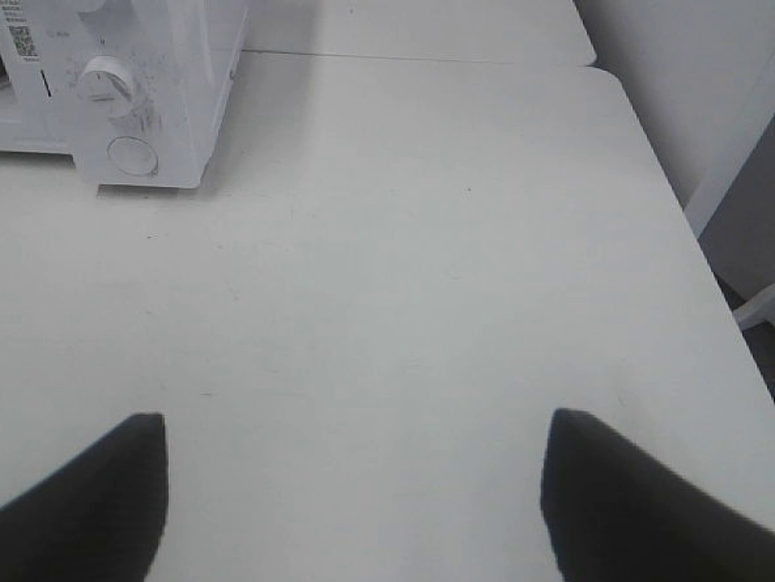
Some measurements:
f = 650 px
fingertips to the round button @ [135, 157]: 43.5cm
side offset from the fingertips to the white microwave @ [111, 84]: left 15.3cm
the white microwave @ [111, 84] ahead of fingertips along the tool axis: 35.4cm
